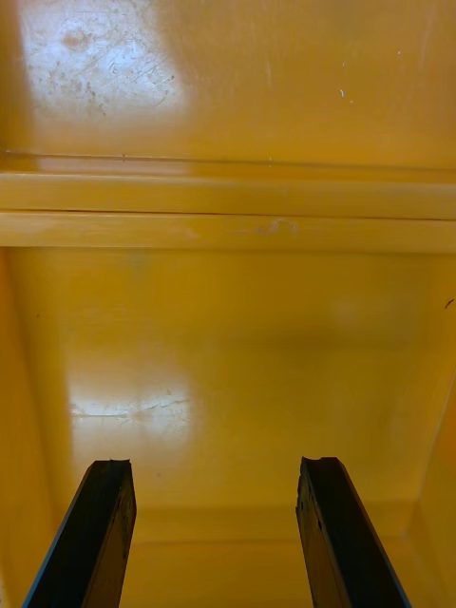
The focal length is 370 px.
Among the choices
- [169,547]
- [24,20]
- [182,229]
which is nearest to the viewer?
[182,229]

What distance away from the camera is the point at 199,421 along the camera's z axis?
0.887 feet

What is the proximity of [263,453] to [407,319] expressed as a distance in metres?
0.14

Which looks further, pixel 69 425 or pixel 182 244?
pixel 69 425

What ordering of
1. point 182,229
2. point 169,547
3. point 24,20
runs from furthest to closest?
point 169,547 > point 24,20 > point 182,229

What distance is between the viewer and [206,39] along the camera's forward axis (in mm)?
188

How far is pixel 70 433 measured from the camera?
0.27 m

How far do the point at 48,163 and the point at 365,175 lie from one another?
0.573ft

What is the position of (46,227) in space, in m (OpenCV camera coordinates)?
(-0.072, -0.028, 0.154)

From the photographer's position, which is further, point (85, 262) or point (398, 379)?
point (398, 379)

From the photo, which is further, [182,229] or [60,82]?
[60,82]

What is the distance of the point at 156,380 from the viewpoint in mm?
256

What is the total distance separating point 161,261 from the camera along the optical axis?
0.23 metres

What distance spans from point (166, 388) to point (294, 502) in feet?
0.49

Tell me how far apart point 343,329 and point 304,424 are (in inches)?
3.15

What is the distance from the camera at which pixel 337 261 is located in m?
0.23

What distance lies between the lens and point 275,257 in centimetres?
23.0

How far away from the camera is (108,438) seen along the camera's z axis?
0.27 meters

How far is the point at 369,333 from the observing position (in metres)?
0.25

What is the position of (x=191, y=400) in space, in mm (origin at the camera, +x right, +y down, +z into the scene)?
(-19, 75, 263)

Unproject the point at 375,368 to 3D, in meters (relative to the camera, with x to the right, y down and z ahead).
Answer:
(0.110, 0.052, 0.261)

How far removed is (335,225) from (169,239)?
71 millimetres

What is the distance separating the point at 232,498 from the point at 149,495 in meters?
0.07
